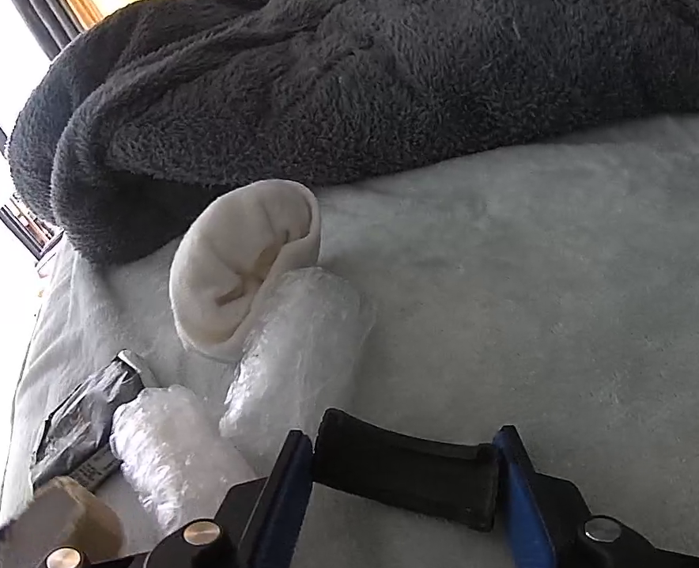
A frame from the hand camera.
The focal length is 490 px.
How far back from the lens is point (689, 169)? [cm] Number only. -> 15.9
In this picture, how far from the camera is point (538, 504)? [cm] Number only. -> 8.0
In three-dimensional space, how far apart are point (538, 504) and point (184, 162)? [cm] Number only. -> 25.6
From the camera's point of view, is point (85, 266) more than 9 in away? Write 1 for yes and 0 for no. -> 1
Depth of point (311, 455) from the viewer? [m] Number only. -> 0.118
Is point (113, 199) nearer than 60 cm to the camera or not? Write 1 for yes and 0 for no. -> 1
